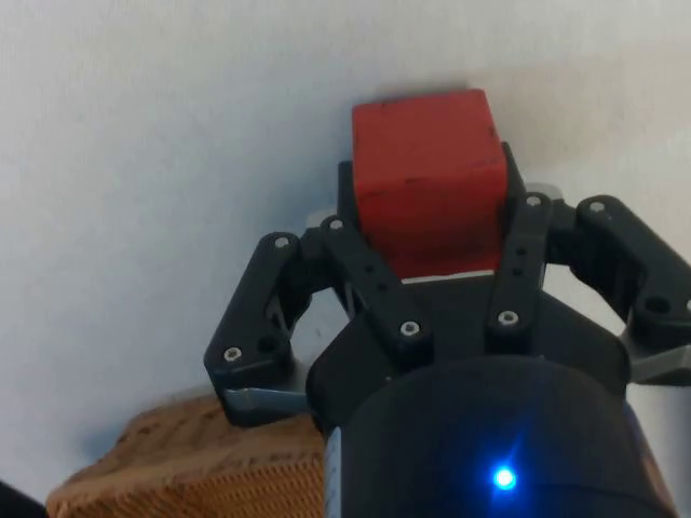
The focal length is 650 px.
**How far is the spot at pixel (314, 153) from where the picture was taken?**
Roughly 28 cm.

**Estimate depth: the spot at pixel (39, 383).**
Roughly 40 cm.

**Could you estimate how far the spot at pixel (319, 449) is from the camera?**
Roughly 34 cm.

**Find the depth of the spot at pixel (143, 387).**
Roughly 41 cm.

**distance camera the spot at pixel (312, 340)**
Roughly 37 cm.

